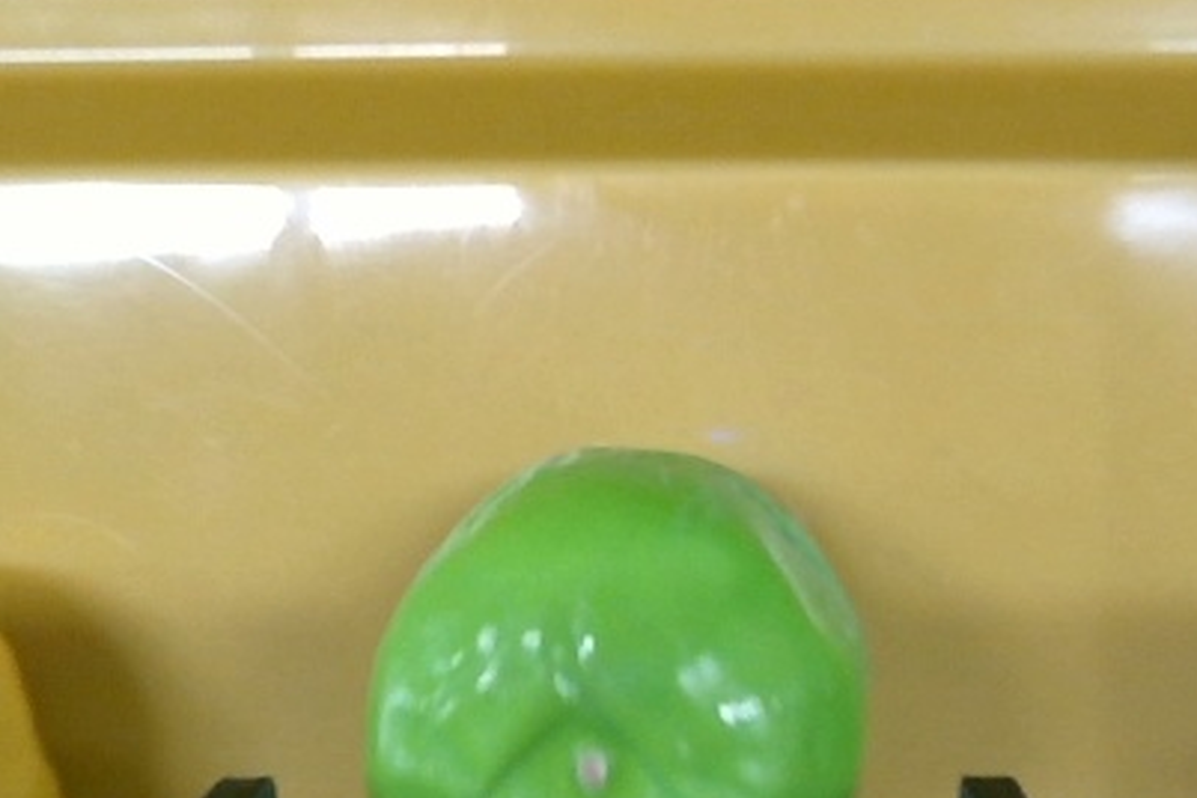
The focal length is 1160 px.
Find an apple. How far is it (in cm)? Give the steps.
Position in the image: (611, 716)
Endpoints: (370, 717), (864, 717)
Size in the image = 864 - 370 = 494 px
Real size ≈ 6.3 cm
Depth = focal length * real size / size in the image = 1160 * 6.3 / 494 = 14.8 cm
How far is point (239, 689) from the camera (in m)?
0.21
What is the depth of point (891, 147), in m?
0.21
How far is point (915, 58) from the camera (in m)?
0.19
